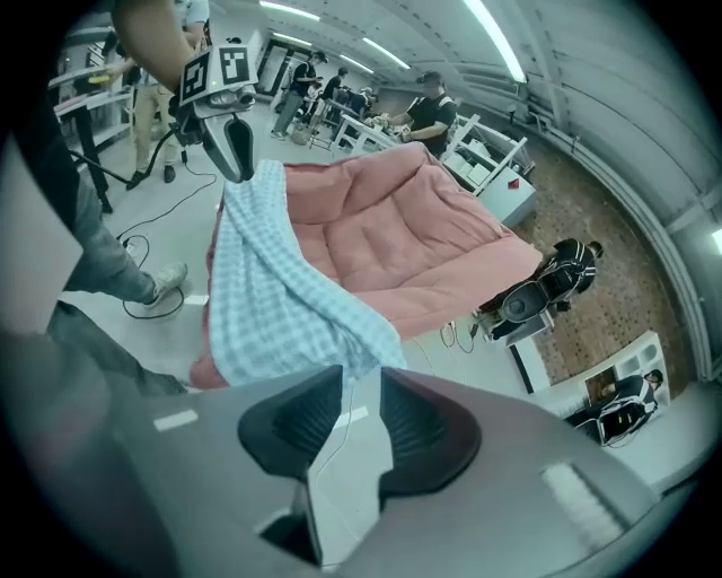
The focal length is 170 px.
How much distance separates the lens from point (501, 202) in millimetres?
1690

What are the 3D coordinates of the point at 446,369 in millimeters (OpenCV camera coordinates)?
(609, 642, 1117)

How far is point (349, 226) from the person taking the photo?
0.592 m

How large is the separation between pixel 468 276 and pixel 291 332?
1.064ft

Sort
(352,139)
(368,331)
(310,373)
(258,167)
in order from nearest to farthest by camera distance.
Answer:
(310,373) < (368,331) < (258,167) < (352,139)

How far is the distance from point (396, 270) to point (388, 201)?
27.4 cm

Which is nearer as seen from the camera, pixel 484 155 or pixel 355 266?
pixel 355 266

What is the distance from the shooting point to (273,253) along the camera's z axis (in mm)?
274

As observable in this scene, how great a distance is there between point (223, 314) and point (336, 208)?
521 mm

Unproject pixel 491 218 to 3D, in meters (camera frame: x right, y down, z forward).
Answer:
(0.354, -0.182, 0.393)

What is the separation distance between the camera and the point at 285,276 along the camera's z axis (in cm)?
25.4

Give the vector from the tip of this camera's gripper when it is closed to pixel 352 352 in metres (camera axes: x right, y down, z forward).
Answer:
(-0.010, 0.044, 0.120)

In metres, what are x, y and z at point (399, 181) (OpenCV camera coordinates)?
(0.130, -0.376, 0.563)

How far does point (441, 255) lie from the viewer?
1.491 ft

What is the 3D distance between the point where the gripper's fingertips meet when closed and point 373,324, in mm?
143

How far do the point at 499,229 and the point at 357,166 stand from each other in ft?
1.619

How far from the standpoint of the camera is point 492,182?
1.751m

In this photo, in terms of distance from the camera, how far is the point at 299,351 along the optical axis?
19.0cm

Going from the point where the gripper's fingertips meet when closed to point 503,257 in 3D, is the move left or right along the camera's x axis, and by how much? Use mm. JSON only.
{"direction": "right", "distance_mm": 311}

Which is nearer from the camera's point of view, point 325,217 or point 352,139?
point 325,217

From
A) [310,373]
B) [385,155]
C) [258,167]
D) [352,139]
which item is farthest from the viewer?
[352,139]

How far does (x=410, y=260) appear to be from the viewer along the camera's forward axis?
1.576 feet

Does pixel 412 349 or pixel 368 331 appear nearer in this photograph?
pixel 368 331

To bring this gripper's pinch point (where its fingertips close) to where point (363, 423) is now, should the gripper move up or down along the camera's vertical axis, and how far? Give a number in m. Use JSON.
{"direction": "down", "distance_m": 0.605}

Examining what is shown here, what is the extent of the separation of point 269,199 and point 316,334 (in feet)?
1.155

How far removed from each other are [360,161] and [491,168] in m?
2.521

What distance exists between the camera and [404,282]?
1.472ft
